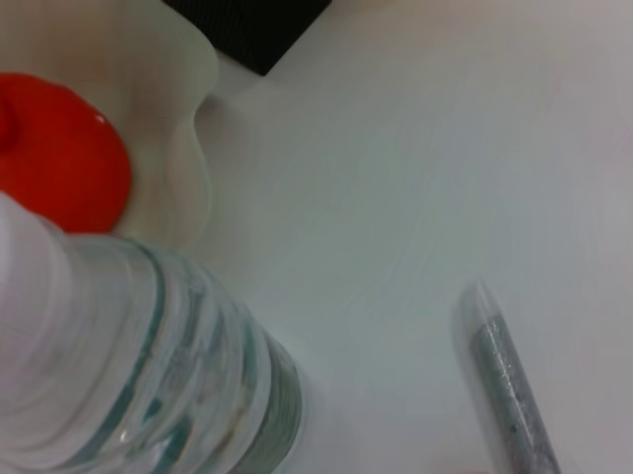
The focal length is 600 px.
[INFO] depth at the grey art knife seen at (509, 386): 0.228 m.
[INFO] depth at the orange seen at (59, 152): 0.246 m.
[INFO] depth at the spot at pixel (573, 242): 0.246 m.
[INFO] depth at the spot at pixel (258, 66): 0.293 m.
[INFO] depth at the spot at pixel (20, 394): 0.091 m.
